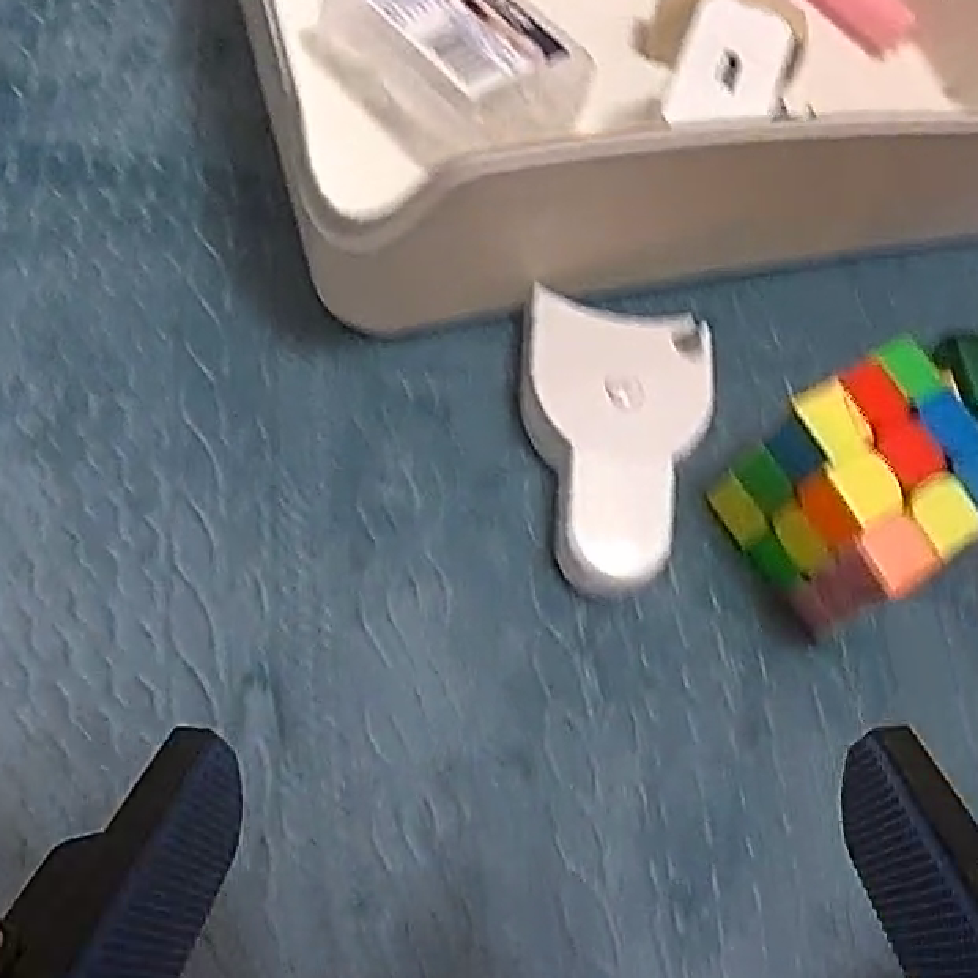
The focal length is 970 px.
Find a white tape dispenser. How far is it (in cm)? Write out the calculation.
Location: (610, 444)
Edge pixels: (530, 440), (696, 447)
Span in the image = √((696 − 530)² + (447 − 440)²) = 166 px
Physical span ≈ 4.5 cm
Depth = focal length × physical span ÷ span in the image = 970 × 4.5 ÷ 166 = 26.3 cm
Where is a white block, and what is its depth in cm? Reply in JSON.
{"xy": [736, 59], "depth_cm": 27.5}
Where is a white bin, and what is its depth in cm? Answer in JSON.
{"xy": [689, 224], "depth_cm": 26.8}
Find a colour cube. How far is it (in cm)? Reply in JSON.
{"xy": [862, 484], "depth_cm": 22.6}
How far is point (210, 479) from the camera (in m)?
0.254
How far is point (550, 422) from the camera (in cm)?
26.0
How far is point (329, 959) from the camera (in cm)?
21.0
